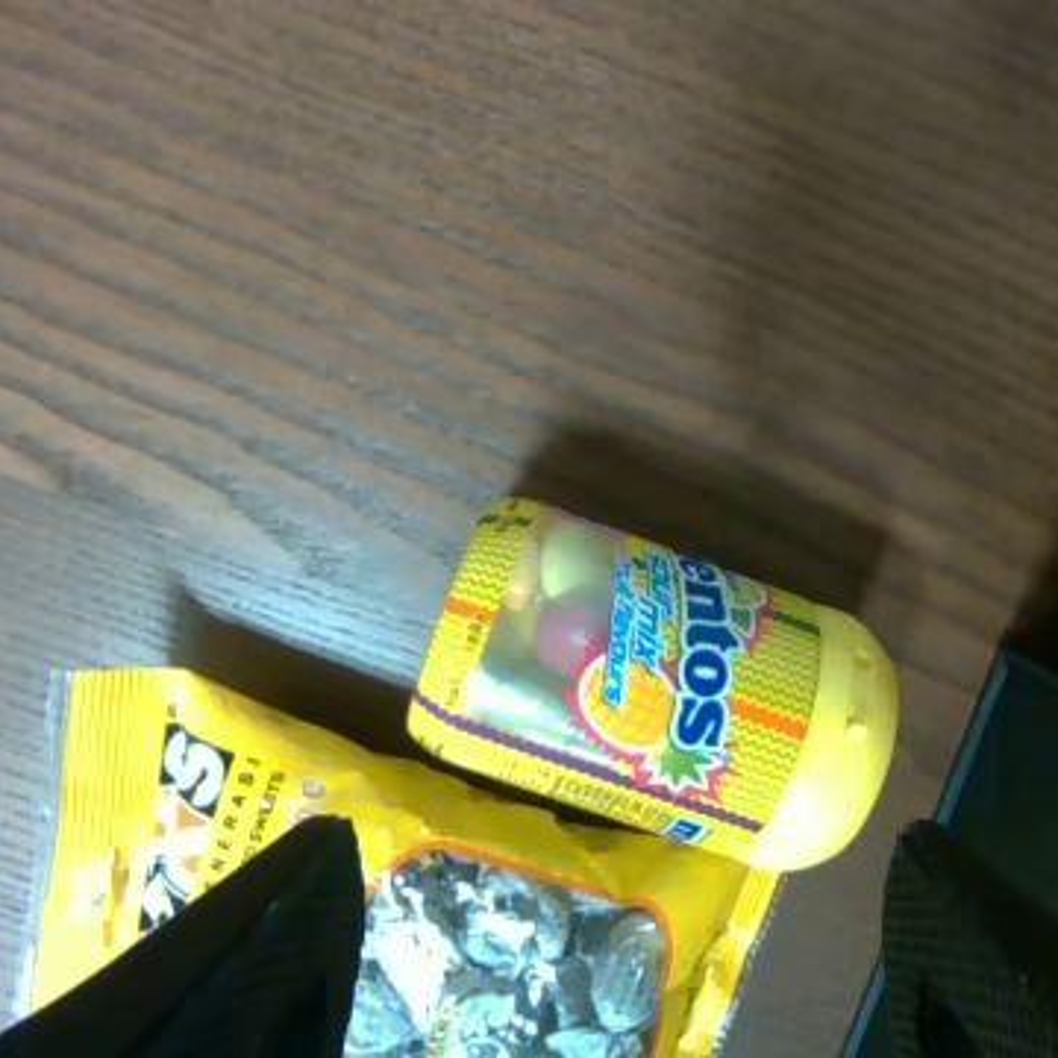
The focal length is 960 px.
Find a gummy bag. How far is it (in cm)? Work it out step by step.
Pixel: (559, 938)
Endpoints: (56, 830), (755, 939)
Span in the image = √((755 − 56)² + (939 − 830)²) = 707 px
Actual span ≈ 16.1 cm
Depth = focal length × actual span ÷ span in the image = 960 × 16.1 ÷ 707 = 21.9 cm
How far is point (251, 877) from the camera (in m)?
0.077
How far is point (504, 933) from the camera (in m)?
0.211
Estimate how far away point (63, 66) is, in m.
0.213
